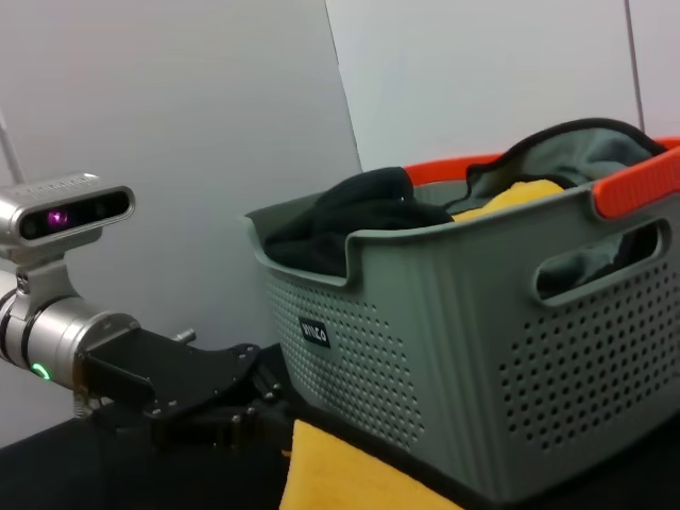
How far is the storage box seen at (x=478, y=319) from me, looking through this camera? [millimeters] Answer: It's 372 millimeters away.
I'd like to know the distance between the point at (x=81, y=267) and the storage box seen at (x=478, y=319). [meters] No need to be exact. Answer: I'd say 0.51 meters.
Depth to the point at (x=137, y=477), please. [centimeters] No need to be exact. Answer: The point at (x=137, y=477) sits about 57 centimeters away.
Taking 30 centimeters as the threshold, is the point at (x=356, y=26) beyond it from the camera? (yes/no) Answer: Yes.
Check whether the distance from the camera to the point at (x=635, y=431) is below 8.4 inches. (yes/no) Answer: No.
